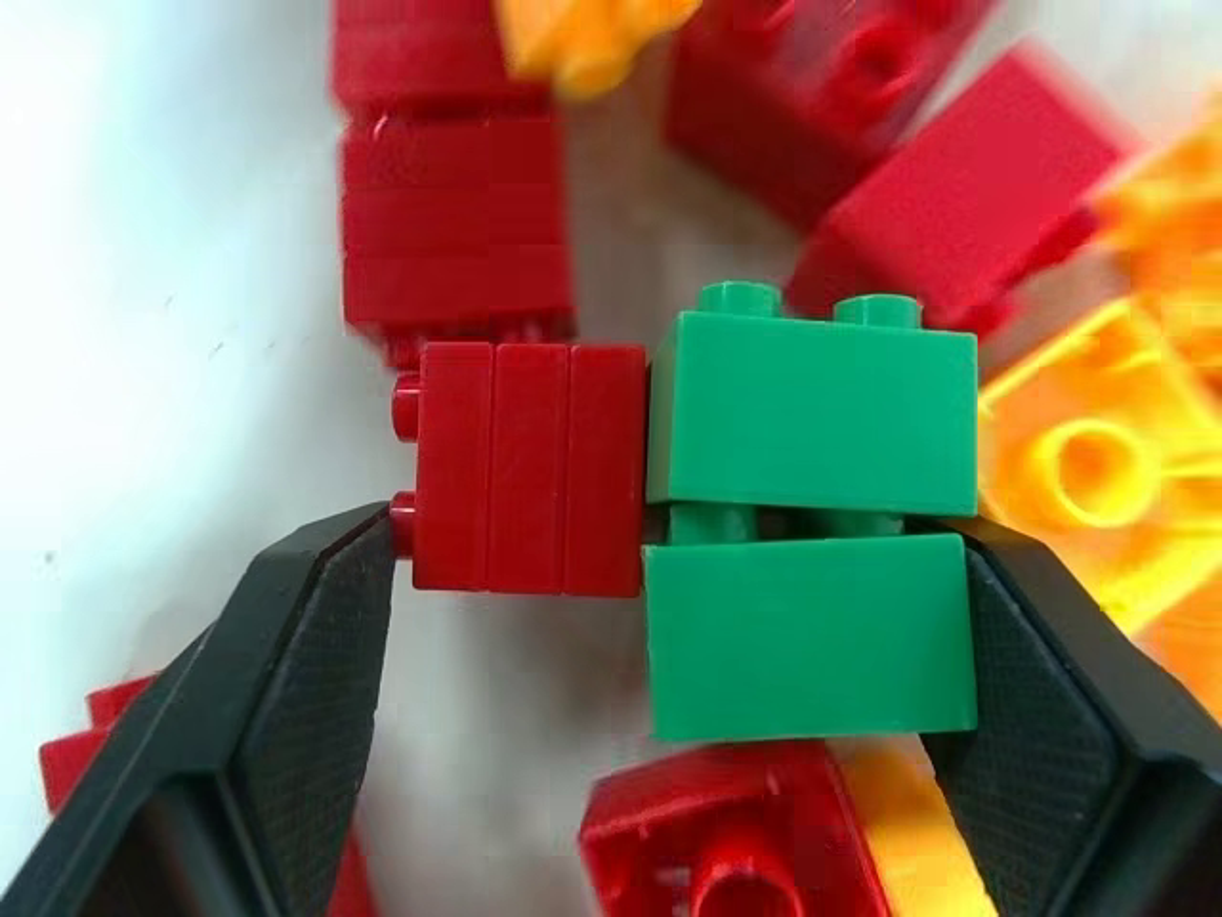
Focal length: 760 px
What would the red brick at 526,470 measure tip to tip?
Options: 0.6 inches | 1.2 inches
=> 1.2 inches
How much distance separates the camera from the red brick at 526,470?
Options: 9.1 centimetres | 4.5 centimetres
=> 9.1 centimetres
